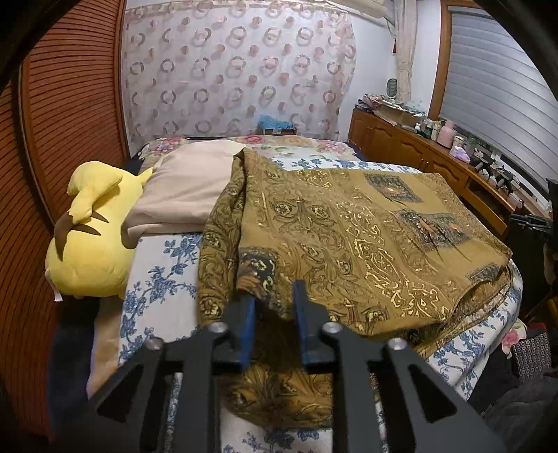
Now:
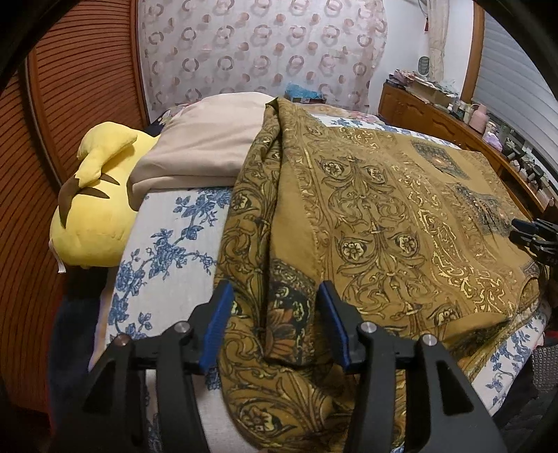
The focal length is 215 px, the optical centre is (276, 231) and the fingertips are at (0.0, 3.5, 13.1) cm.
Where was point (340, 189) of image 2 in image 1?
[288, 224]
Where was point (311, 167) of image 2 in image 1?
[266, 208]
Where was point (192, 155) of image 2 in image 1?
[174, 206]
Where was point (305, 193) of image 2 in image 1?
[260, 225]
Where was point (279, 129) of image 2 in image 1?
[244, 180]
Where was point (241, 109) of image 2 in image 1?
[213, 159]
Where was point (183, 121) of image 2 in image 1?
[165, 172]
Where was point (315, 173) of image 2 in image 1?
[268, 212]
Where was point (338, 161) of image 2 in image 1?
[287, 203]
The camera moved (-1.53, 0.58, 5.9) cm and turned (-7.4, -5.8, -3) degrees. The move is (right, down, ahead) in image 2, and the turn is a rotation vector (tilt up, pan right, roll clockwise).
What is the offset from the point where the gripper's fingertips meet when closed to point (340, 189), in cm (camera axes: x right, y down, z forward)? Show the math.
Same point in image 1: (288, 224)
Lens distortion: too large to triangulate
Depth by eye: about 17.2 cm
Right of the camera: about 5.4 cm
Down from the camera: about -3.5 cm
From the fingertips = (right, down, depth) - fingertips = (5.4, -3.5, 17.2) - (0.0, 3.5, 13.1) = (5.4, -7.0, 4.1) cm
Between the fingers? no
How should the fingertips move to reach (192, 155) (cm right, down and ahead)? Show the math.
Same point in image 1: (174, 206)
Lens distortion: too large to triangulate
Depth by eye: about 18.9 cm
Right of the camera: about -8.2 cm
Down from the camera: about -7.5 cm
From the fingertips = (right, down, depth) - fingertips = (-8.2, -7.5, 18.9) - (0.0, 3.5, 13.1) = (-8.2, -11.0, 5.8) cm
Between the fingers? no
